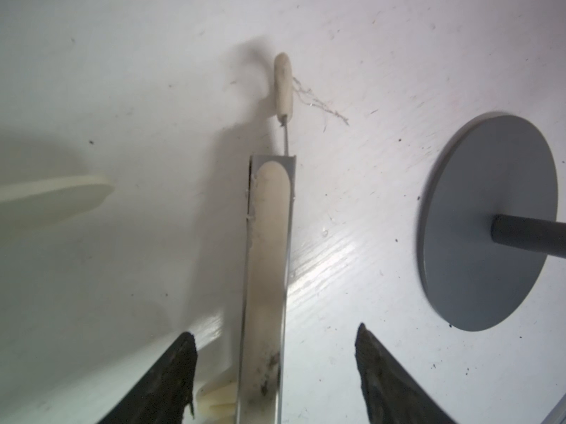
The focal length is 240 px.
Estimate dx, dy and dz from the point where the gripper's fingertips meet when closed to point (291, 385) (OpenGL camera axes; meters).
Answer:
(0.007, -0.039, -0.035)

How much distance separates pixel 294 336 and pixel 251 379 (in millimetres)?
46

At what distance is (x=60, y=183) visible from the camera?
0.083 meters

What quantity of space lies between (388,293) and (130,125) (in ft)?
0.506

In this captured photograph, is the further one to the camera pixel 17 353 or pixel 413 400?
pixel 17 353

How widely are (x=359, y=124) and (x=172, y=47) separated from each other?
0.089m

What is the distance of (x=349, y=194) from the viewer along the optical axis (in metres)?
0.126

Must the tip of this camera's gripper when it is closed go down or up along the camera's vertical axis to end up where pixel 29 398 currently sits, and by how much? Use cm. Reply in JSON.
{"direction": "down", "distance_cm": 1.7}

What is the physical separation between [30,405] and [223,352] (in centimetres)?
7.2

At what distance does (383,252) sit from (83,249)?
0.143 meters

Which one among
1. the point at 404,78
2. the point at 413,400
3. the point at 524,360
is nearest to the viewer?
the point at 413,400

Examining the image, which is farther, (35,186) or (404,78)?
(404,78)

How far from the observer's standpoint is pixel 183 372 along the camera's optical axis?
0.083 meters

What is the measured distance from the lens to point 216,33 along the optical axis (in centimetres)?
9.3

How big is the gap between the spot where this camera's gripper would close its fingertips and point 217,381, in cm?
4.3

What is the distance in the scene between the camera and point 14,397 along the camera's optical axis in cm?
8.7

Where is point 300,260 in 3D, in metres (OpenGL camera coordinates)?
(0.009, -0.023, -0.121)

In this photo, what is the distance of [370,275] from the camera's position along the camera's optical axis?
0.138 metres

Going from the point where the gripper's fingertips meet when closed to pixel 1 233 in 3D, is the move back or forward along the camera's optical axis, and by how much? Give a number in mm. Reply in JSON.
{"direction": "back", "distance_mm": 17}

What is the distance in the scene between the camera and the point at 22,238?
0.081 metres

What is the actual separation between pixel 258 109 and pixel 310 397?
0.146 m

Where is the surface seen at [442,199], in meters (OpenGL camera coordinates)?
(0.095, 0.007, -0.145)

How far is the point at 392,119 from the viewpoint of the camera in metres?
0.128

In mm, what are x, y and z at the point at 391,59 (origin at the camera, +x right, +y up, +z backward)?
(55, 73, -123)

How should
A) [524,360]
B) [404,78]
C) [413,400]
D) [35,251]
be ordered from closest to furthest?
[413,400], [35,251], [404,78], [524,360]

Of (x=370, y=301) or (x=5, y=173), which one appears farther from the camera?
(x=370, y=301)

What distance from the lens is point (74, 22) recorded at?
0.257 ft
